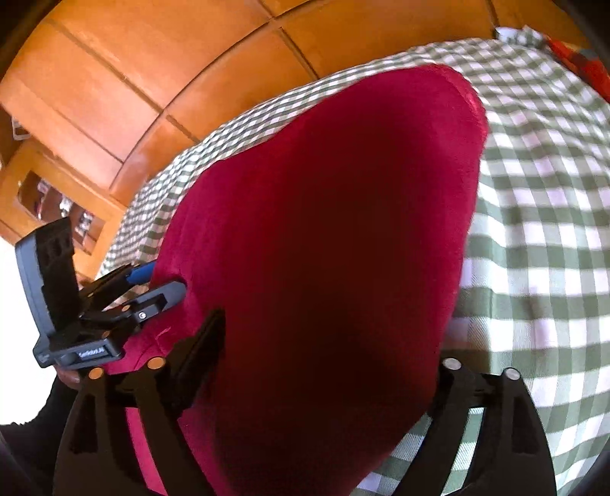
Comparing the spot at pixel x=420, y=378 with the spot at pixel x=199, y=93, the nearer to the camera is the spot at pixel x=420, y=378.
Measured from the camera, the spot at pixel x=468, y=364 is 7.5 cm away.
Between the spot at pixel x=496, y=254 and the spot at pixel x=150, y=101, the more distant from the lens is the spot at pixel x=150, y=101.
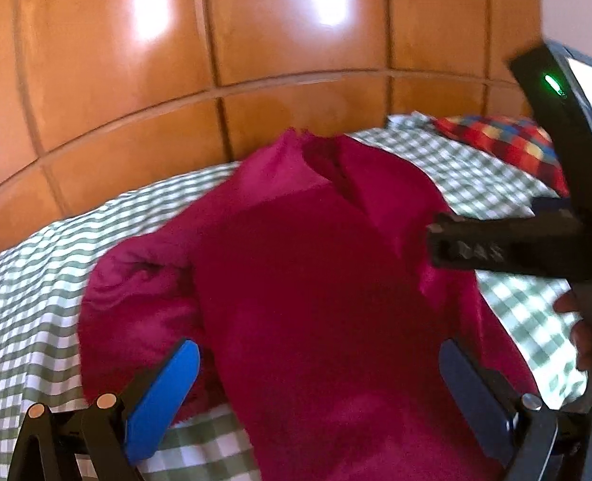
Comparing the spot at pixel x=319, y=415 with the spot at pixel x=129, y=144, the nearer to the camera is the spot at pixel x=319, y=415.
Measured from the camera, the spot at pixel x=383, y=136 is 54.4 cm away.
Between the spot at pixel x=243, y=465 and the spot at pixel x=181, y=91, the more distant from the lens is the spot at pixel x=181, y=91.
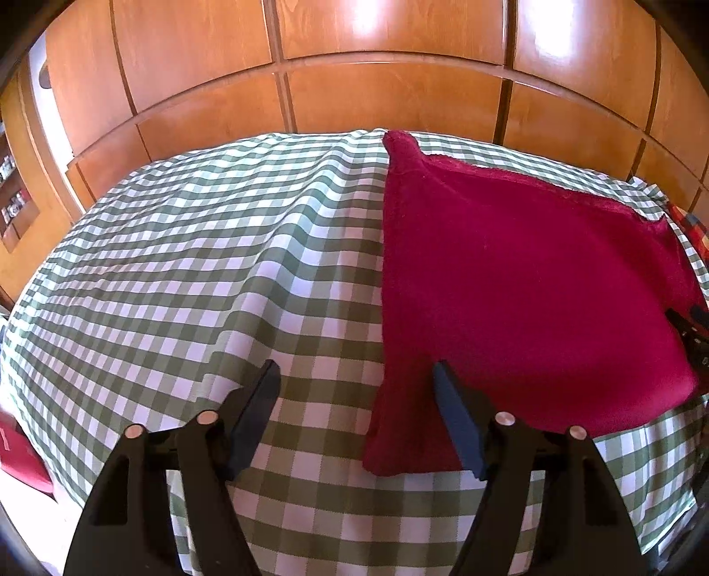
Comparing the spot at pixel x=574, y=296 with the spot at pixel x=440, y=142, the nearer to the camera is the spot at pixel x=574, y=296.
Measured from the camera, the spot at pixel x=468, y=118 is 37.1 cm away.
Between the spot at pixel x=473, y=442 and the spot at pixel x=477, y=248, the more distant from the lens is the spot at pixel x=477, y=248.
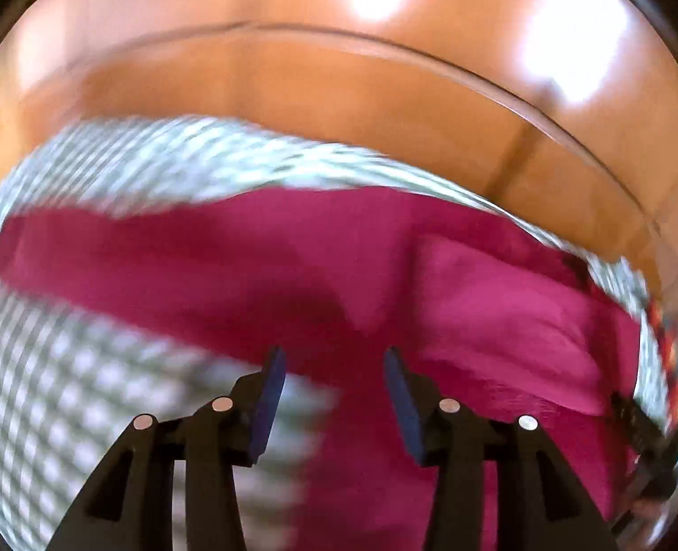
Comparing the spot at pixel x=301, y=476 with the spot at pixel x=324, y=287, the nearer to the camera is the spot at pixel x=301, y=476.
Measured from the camera, the spot at pixel x=348, y=82 is 25.6 cm away.
Between the spot at pixel x=437, y=461 and the spot at pixel x=116, y=390, the more distant from the lens is the spot at pixel x=116, y=390.
